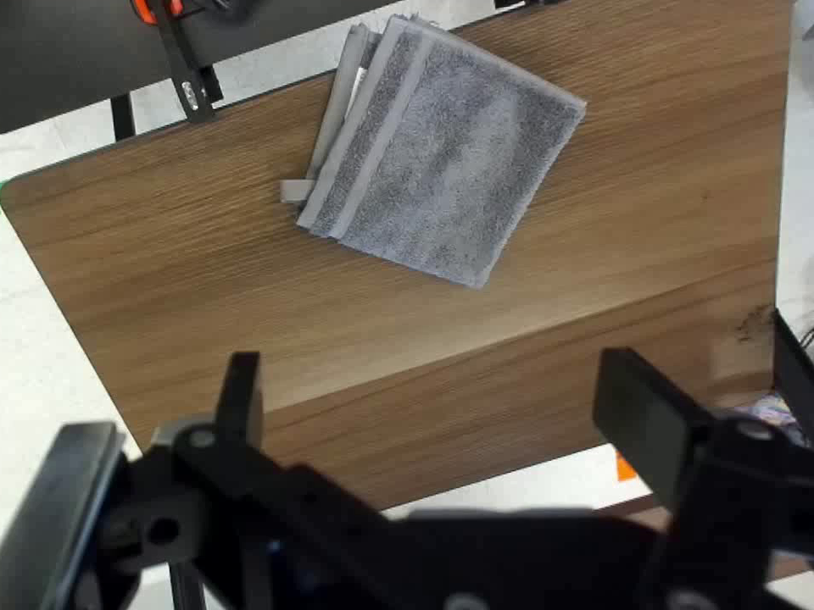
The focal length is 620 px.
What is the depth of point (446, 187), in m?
0.502
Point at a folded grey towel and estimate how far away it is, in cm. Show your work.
Position in the image: (446, 161)
Endpoints: (391, 262), (493, 54)
Size in the image = √((493 − 391)² + (262 − 54)²) = 232 px
True size ≈ 17.7 cm
Depth = focal length × true size / size in the image = 620 × 17.7 / 232 = 47.3 cm
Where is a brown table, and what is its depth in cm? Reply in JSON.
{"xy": [149, 280], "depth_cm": 53.3}
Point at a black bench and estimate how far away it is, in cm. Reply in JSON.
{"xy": [47, 59], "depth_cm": 45.8}
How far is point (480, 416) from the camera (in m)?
0.628
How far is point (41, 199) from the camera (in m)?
0.494
